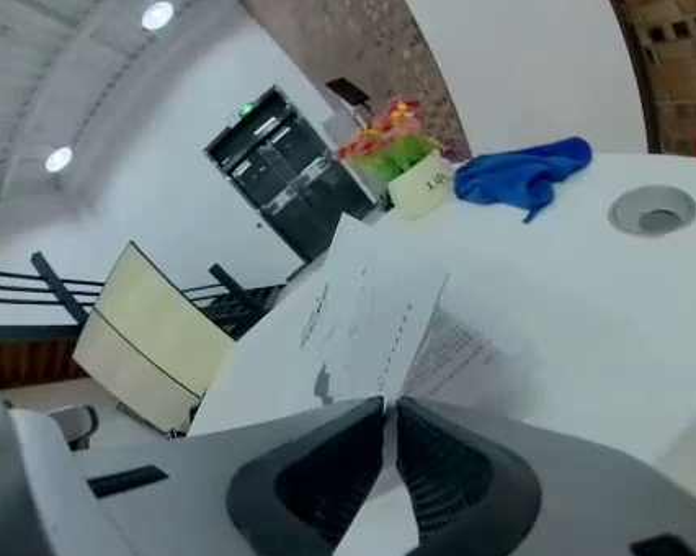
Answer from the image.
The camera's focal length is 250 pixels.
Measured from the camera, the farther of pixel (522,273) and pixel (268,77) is pixel (268,77).
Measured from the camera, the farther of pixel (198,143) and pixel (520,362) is pixel (198,143).
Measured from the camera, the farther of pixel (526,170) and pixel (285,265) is pixel (285,265).
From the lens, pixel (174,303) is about 2.08 metres away.
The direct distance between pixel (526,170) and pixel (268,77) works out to 5.76 metres.
